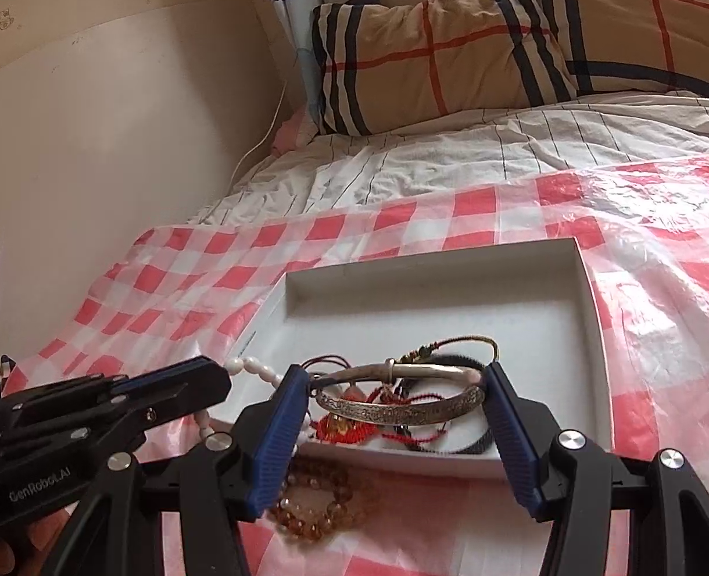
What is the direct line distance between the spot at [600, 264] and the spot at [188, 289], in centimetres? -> They're about 55.0 cm apart.
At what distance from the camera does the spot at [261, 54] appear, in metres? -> Looks like 1.028 m.
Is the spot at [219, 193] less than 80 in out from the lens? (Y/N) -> Y
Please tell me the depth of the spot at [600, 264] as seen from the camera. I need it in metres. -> Maybe 0.254 m.
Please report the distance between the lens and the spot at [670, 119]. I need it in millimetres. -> Close to 380 mm.
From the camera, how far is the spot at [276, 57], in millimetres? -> 1053 mm.
